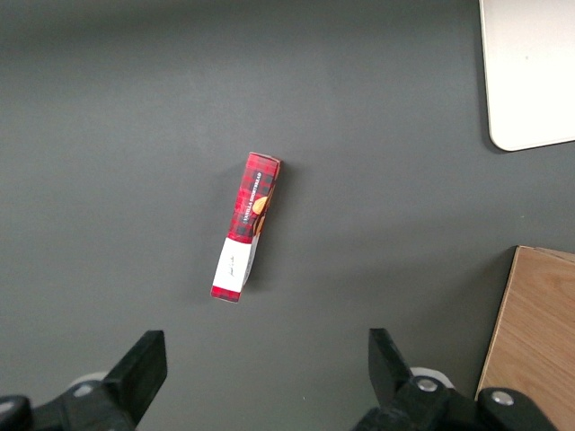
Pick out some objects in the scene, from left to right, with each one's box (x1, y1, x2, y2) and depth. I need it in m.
- red shortbread box: [211, 153, 281, 303], 0.471 m
- silver laptop: [480, 0, 575, 151], 0.512 m

